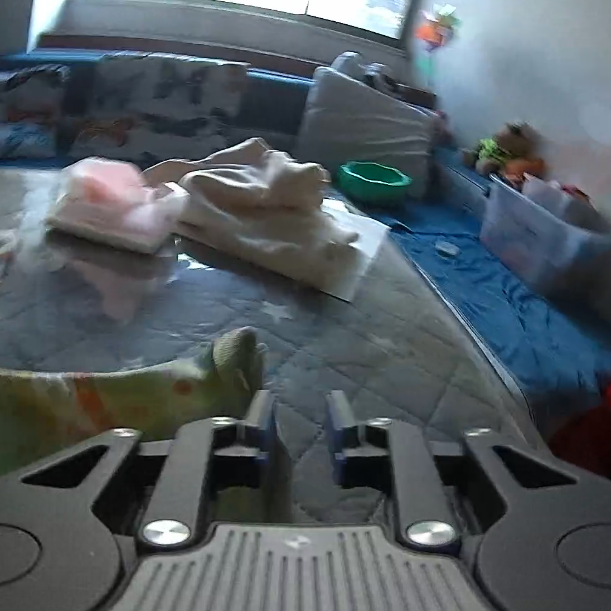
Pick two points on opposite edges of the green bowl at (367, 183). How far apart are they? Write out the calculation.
True size ~ 26.5 cm
Opposite edges: (338, 174), (406, 192)
Size in pixels = sqrt((406 - 338)**2 + (192 - 174)**2) = 70 px
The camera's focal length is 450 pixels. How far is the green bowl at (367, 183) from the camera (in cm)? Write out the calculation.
Depth = focal length * true size / size in pixels = 450 * 26.5 / 70 = 170.4 cm
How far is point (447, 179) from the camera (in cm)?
183.7
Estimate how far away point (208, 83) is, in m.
1.667
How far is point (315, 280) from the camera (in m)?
0.412
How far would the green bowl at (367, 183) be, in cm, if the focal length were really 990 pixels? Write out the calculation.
Depth = focal length * true size / size in pixels = 990 * 26.5 / 70 = 374.8 cm
